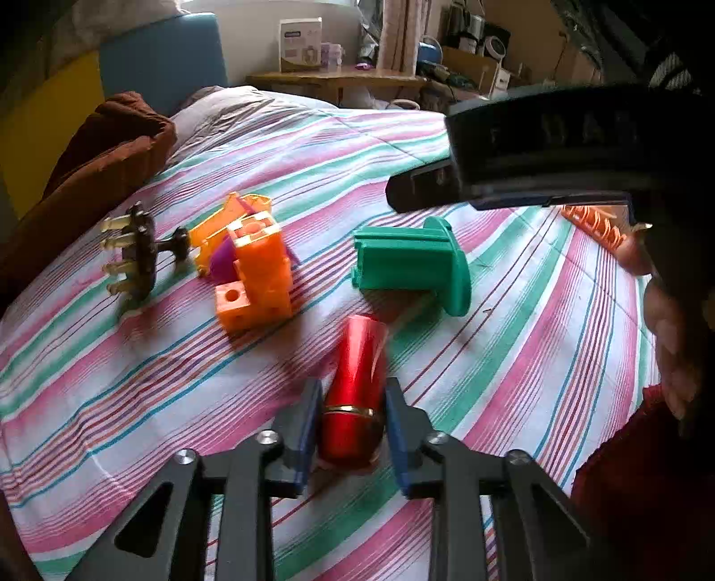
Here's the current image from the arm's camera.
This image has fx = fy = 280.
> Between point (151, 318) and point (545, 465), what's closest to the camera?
point (545, 465)
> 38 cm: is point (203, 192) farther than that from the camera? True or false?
false
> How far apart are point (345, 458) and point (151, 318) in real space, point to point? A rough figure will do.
14 cm
